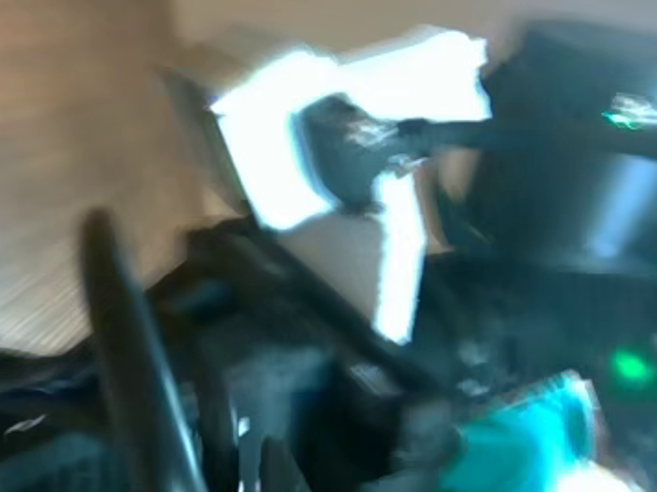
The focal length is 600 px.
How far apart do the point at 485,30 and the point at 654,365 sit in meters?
0.617

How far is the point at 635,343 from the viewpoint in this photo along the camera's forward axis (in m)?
0.208

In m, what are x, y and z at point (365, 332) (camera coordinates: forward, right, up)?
(0.151, 0.008, -0.021)

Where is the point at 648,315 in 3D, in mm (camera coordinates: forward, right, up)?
(208, 100, -22)

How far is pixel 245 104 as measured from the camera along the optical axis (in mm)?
123

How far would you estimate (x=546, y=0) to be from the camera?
72.3cm

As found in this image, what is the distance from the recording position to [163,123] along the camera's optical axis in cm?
70.5

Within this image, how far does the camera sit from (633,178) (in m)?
0.178

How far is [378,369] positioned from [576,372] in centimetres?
10.3

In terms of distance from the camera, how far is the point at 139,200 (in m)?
0.636

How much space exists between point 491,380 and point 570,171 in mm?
66

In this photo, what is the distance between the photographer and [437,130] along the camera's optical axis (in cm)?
13.4

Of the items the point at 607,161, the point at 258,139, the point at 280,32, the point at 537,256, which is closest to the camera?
the point at 258,139

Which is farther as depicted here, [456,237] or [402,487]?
[456,237]

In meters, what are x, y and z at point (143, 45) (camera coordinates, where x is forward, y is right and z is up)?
(0.656, -0.209, 0.228)

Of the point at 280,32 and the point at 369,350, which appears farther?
the point at 280,32

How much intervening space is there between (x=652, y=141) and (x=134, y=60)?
0.576 metres

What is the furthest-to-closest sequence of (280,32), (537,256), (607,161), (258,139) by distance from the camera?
(280,32), (537,256), (607,161), (258,139)

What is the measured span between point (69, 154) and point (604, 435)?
0.450m

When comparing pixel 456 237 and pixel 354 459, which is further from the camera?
pixel 456 237

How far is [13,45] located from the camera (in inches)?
16.80

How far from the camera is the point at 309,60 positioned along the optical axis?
0.416ft

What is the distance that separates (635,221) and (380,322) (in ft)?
0.286
